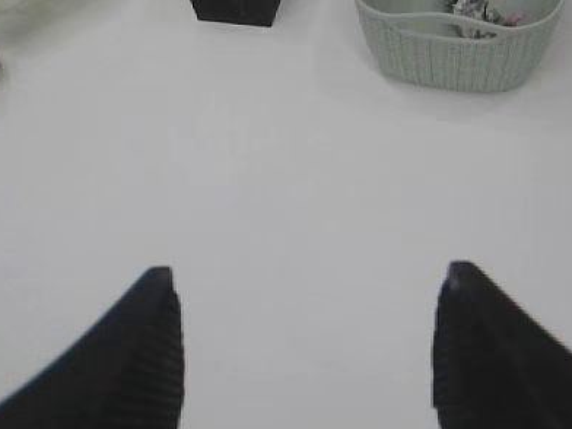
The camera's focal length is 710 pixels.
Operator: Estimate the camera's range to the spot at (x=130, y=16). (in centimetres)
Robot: 65.7 centimetres
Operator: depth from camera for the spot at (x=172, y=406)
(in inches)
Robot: 4.5 inches
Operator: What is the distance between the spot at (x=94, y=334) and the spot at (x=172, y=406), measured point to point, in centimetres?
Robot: 2.5 centimetres
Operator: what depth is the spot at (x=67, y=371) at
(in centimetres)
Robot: 8.8 centimetres
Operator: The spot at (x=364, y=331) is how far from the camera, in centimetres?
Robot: 47.8 centimetres
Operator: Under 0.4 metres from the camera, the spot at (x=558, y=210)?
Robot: no
